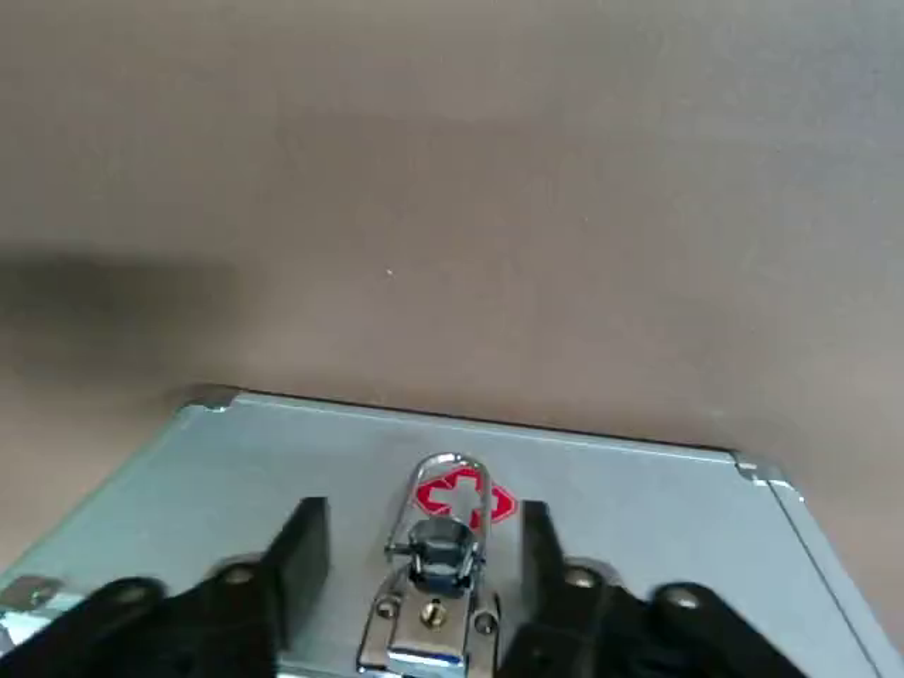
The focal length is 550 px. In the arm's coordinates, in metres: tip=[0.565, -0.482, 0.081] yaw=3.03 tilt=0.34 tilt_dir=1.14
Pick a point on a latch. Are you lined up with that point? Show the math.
Latch: pixel (438, 544)
Where the gripper would land: (425, 524)
Error right in the picture ≈ 0.007 m
Error up in the picture ≈ 0.009 m (measured parallel to the ground, though from here the point appears below the landing spot)
Picture right, in the arm's axes = (cos(yaw), sin(yaw)) = (cos(3.03), sin(3.03)) = (-0.994, 0.111)
Picture up, in the arm's axes = (-sin(yaw), cos(yaw)) = (-0.111, -0.994)
Move = error right · picture right + error up · picture up = 0.007 · (-0.994, 0.111) + 0.009 · (-0.111, -0.994) = (-0.008, -0.008) m
New position = tip + move = (0.565, -0.482) + (-0.008, -0.008) = (0.557, -0.490) m
Length of the move = √((-0.008)² + (-0.008)²) = 0.011 m
Lined up (within 0.02 m)? 0.011 < 0.02, so yes
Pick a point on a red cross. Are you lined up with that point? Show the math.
Red cross: pixel (462, 499)
Where the gripper would land: (425, 524)
Error right in the picture ≈ 0.009 m
Error up in the picture ≈ -0.008 m (measured parallel to the ground, though from here the point appears above the landing spot)
Picture right, in the arm's axes = (cos(yaw), sin(yaw)) = (cos(3.03), sin(3.03)) = (-0.994, 0.111)
Picture up, in the arm's axes = (-sin(yaw), cos(yaw)) = (-0.111, -0.994)
Move = error right · picture right + error up · picture up = 0.009 · (-0.994, 0.111) + (-0.008) · (-0.111, -0.994) = (-0.008, 0.009) m
New position = tip + move = (0.565, -0.482) + (-0.008, 0.009) = (0.557, -0.473) m
Length of the move = √((-0.008)² + 0.009²) = 0.012 m
Lined up (within 0.02 m)? 0.012 < 0.02, so yes
